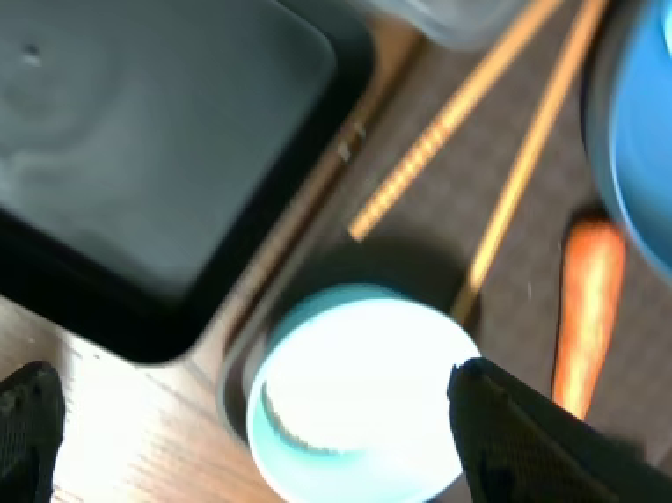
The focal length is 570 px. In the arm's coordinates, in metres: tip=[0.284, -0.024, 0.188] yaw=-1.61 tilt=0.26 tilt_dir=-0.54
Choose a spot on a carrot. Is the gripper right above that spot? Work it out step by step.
Carrot: at (595, 241)
Going straight down, the gripper lands at: (205, 165)
Gap right in the picture ~ 0.202 m
Gap up in the picture ~ -0.038 m
Picture right, in the arm's axes = (cos(yaw), sin(yaw)) = (cos(-1.61), sin(-1.61)) = (-0.039, -0.999)
Picture up, in the arm's axes = (-sin(yaw), cos(yaw)) = (0.999, -0.039)
Move = gap right * picture right + gap up * picture up = 0.202 * (-0.039, -0.999) + (-0.038) * (0.999, -0.039) = (-0.046, -0.200) m
Goal = tip + move = (0.284, -0.024) + (-0.046, -0.200) = (0.238, -0.224) m
Distance to move = sqrt((-0.046)**2 + (-0.200)**2) = 0.205 m
Lined up (within 0.02 m)? 0.205 >= 0.02, so no
